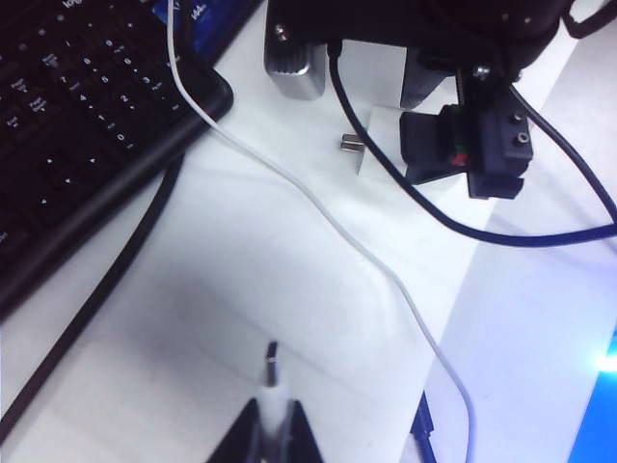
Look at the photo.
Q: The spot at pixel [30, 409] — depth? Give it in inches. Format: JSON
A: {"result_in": 10.6}
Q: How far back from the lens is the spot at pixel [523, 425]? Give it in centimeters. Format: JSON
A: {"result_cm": 31.8}
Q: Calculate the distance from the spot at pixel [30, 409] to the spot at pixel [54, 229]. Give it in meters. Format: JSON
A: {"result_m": 0.112}
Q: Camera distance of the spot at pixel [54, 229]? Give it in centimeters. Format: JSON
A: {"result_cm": 27.0}
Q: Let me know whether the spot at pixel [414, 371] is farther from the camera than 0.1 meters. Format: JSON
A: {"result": true}
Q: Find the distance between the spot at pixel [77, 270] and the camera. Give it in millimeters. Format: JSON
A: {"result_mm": 290}
